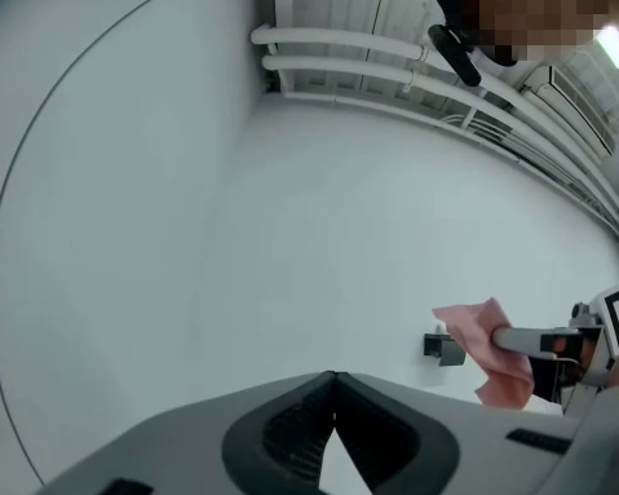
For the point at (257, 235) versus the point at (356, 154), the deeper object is the point at (356, 154).
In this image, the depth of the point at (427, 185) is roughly 1.013 metres.
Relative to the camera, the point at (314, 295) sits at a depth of 0.801 metres.
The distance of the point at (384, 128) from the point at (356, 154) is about 0.371 metres.
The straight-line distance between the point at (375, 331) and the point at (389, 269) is 0.287 metres.
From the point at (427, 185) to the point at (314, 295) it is 0.898 metres.
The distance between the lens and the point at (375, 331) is 0.733 metres.
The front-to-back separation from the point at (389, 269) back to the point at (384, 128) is 0.369 metres.
